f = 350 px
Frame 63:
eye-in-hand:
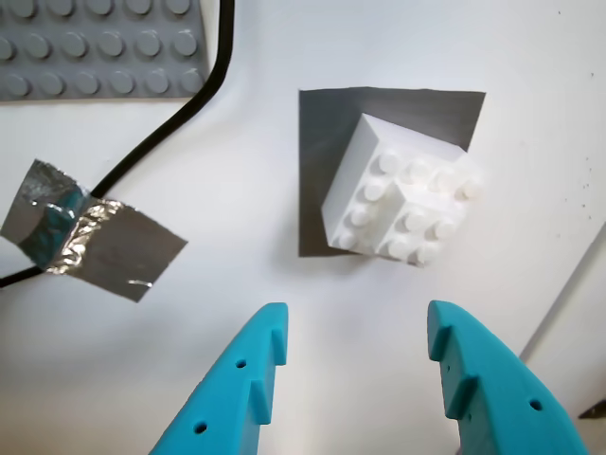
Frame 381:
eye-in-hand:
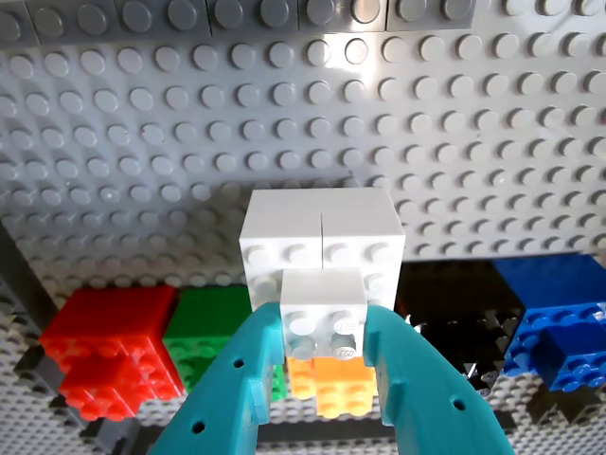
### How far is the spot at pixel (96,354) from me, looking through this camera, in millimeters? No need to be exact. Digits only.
97

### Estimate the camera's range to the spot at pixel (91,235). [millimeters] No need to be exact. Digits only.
99

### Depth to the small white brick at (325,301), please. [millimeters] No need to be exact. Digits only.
64

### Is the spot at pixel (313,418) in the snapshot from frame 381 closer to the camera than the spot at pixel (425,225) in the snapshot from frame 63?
No.

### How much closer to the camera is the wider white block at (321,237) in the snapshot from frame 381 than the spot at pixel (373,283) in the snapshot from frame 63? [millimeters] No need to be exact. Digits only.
59

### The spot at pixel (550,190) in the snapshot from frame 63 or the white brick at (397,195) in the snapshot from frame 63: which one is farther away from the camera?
spot at pixel (550,190) in the snapshot from frame 63

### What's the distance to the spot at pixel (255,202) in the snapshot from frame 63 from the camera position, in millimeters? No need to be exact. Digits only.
103

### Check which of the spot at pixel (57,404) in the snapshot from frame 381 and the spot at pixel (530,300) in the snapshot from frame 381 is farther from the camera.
spot at pixel (57,404) in the snapshot from frame 381

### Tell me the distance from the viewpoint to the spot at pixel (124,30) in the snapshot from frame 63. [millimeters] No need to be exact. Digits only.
73

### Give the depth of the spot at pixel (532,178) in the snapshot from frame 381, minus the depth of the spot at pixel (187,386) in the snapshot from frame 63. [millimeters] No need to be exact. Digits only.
-67

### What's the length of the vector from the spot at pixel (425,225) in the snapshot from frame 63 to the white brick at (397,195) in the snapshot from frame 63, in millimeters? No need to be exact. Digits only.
9

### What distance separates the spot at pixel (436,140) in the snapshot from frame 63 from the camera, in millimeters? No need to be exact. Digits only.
92

